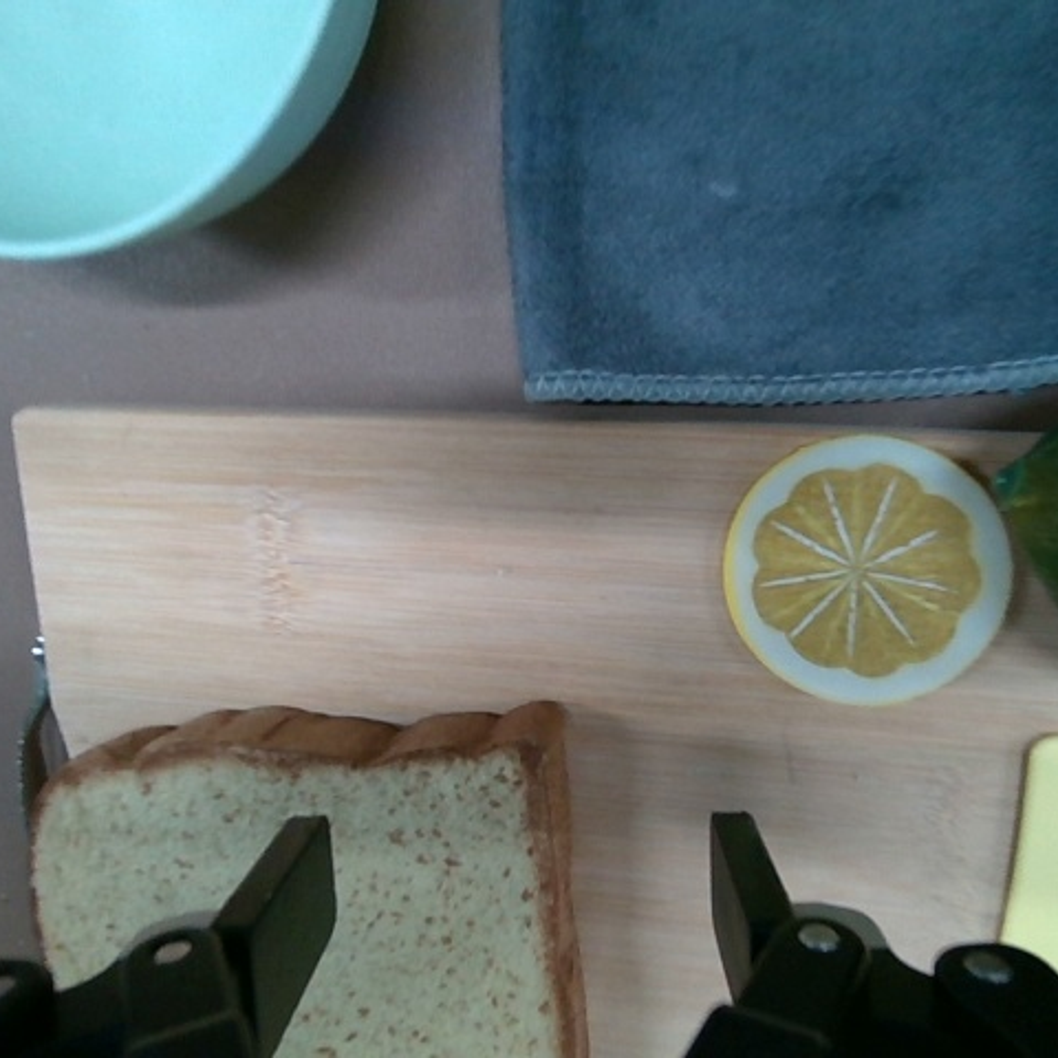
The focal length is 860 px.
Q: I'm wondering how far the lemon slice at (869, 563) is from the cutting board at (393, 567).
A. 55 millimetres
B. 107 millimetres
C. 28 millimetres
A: B
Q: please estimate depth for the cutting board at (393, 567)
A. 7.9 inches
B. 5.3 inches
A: A
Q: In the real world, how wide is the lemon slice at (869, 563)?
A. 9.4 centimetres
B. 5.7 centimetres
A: B
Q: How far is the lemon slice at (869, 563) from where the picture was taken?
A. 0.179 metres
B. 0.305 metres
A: A
